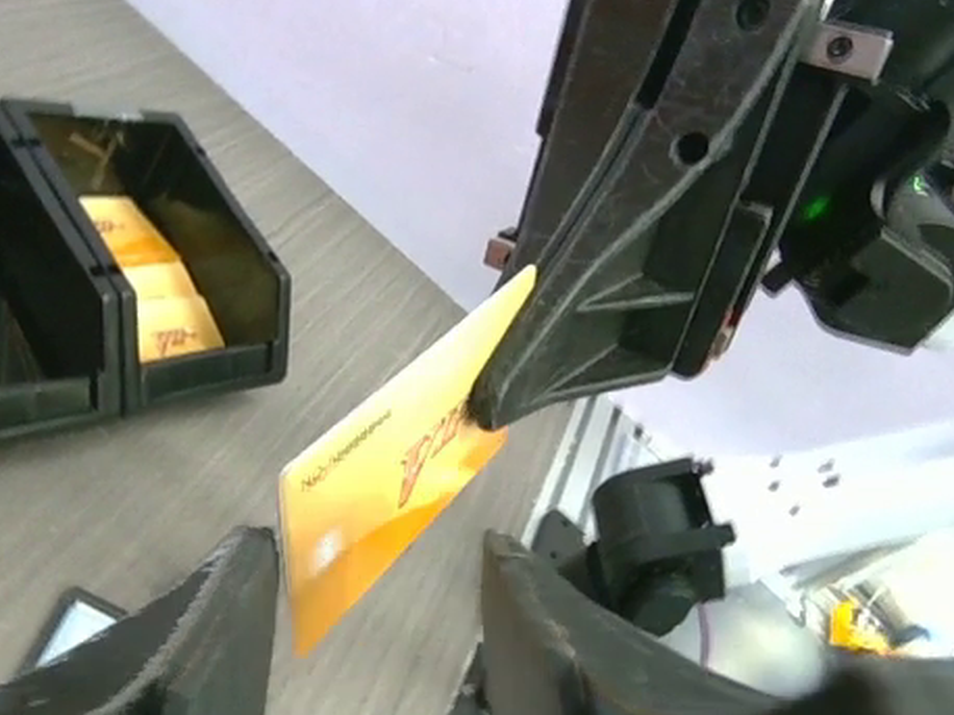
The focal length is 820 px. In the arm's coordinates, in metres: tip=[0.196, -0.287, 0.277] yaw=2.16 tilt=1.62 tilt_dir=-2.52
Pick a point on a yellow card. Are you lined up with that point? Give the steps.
Yellow card: pixel (371, 484)
Spot straight below the gripper: (327, 591)
Offset right in the image ≈ -0.001 m
Offset up in the image ≈ 0.015 m
Image right, in the arm's axes = (cos(yaw), sin(yaw)) = (cos(2.16), sin(2.16)) = (-0.556, 0.831)
Image up, in the arm's axes = (-sin(yaw), cos(yaw)) = (-0.831, -0.556)
Move = offset right × image right + offset up × image up = -0.001 × (-0.556, 0.831) + 0.015 × (-0.831, -0.556) = (-0.012, -0.009) m
New position = tip + move = (0.196, -0.287) + (-0.012, -0.009) = (0.184, -0.296) m
Distance to move = √((-0.012)² + (-0.009)²) = 0.015 m
Lined up (within 0.02 m)? 0.015 < 0.02, so yes
